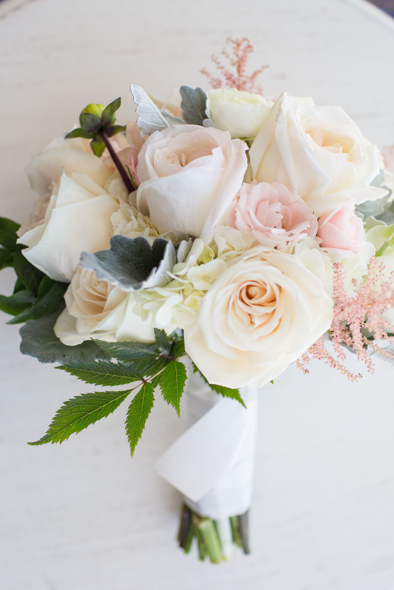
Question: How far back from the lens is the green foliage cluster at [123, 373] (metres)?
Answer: 0.301 m

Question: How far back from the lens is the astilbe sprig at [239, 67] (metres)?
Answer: 0.338 m

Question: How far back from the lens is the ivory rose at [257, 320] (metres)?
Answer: 0.240 m

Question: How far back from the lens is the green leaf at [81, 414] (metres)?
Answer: 0.284 m

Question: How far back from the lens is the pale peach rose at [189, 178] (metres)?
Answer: 0.239 m

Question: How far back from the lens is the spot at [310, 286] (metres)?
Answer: 0.234 m

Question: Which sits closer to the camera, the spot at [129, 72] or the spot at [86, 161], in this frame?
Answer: The spot at [86, 161]

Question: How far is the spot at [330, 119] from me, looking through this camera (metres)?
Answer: 0.281 m

